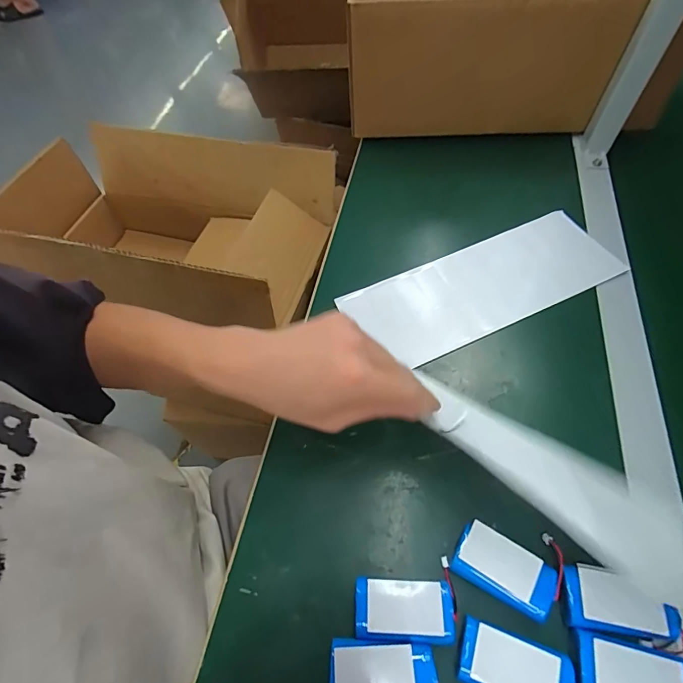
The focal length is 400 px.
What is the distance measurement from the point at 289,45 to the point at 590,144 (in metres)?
0.868

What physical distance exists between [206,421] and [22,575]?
58.0 cm

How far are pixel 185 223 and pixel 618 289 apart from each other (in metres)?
0.633

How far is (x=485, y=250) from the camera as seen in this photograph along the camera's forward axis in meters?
0.452

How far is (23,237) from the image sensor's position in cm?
48.5

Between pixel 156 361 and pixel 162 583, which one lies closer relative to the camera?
pixel 156 361

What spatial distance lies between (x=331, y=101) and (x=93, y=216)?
1.946ft

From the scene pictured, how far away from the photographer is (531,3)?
17.15 inches

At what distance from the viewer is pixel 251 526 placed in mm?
325

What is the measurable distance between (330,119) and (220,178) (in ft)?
1.804

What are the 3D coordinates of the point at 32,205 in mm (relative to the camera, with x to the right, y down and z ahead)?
(-531, -233, 689)

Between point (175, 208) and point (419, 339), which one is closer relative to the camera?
point (419, 339)

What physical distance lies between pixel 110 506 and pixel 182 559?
0.119 meters

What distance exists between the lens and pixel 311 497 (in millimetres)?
339

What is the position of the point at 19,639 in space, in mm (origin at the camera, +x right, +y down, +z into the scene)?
(-172, 159, 214)

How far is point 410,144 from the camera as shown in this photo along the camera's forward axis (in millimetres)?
565

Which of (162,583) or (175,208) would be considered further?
(175,208)

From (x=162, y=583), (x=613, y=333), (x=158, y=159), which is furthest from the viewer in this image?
(x=158, y=159)

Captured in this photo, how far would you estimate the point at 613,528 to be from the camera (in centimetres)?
29.1

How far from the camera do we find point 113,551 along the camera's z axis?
299 mm

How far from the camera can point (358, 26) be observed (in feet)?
1.538

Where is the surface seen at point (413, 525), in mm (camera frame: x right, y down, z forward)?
(58, 146, 319)

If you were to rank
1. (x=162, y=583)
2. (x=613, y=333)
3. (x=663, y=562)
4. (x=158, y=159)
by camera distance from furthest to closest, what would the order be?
(x=158, y=159) → (x=613, y=333) → (x=162, y=583) → (x=663, y=562)
